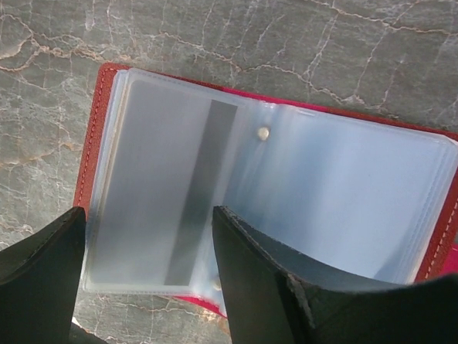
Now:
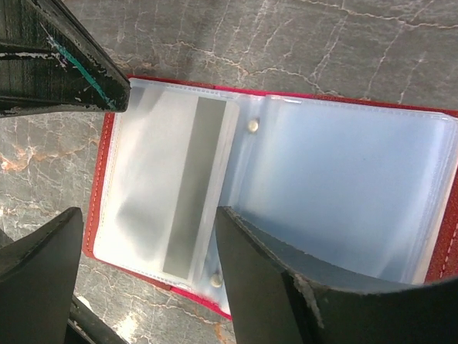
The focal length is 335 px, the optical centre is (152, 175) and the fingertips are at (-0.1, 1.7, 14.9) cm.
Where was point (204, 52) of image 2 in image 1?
[192, 46]
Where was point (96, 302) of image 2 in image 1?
[85, 317]
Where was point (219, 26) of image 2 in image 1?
[208, 18]
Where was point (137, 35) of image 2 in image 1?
[110, 23]
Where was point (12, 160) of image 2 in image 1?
out of view
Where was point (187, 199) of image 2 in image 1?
[190, 206]
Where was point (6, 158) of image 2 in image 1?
out of view
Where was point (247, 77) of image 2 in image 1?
[240, 74]
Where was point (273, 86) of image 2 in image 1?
[268, 84]
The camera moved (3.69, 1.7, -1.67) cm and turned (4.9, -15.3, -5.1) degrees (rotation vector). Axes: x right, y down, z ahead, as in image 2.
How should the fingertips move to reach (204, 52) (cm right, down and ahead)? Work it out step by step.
Same point in image 1: (192, 46)
Lens distortion: small
Without the rotation = (192, 46) rotated by (-4.9, 15.3, 5.1) degrees = (296, 78)
Disparity in x = 296 − 204 = 92 px
Pixels from centre = 296 − 152 = 144 px
Depth = (focal length × move right − pixels from centre × move ahead) / disparity = (335 × 3.69 − 144 × (-1.67)) / 92 = (1236.15 − (-240.48)) / 92 = 1476.63 / 92 = 16.1 cm
Right of the camera = (x − centre x) × depth / focal length = (204 − 152) × 16.1 / 335 = 2.5 cm
Down from the camera = (y − centre y) × depth / focal length = (52 − 175) × 16.1 / 335 = -5.9 cm
From the fingertips = (right, down, depth) − fingertips = (2.5, -5.9, 16.1) − (-0.1, 1.7, 14.9) = (2.6, -7.6, 1.2) cm
Between the fingers? no
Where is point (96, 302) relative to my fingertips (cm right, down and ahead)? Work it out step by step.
Same point in image 1: (85, 317)
Lens distortion: small
Without the rotation = (85, 317) rotated by (-4.9, 15.3, 5.1) degrees = (161, 346)
Disparity in x = 161 − 96 = 65 px
Pixels from centre = 161 − 152 = 9 px
Depth = (focal length × move right − pixels from centre × move ahead) / disparity = (335 × 3.69 − 9 × (-1.67)) / 65 = (1236.15 − (-15.03)) / 65 = 1251.18 / 65 = 19.2 cm
Right of the camera = (x − centre x) × depth / focal length = (96 − 152) × 19.2 / 335 = -3.2 cm
Down from the camera = (y − centre y) × depth / focal length = (302 − 175) × 19.2 / 335 = 7.3 cm
From the fingertips = (right, down, depth) − fingertips = (-3.2, 7.3, 19.2) − (-0.1, 1.7, 14.9) = (-3.1, 5.6, 4.3) cm
Between the fingers? no
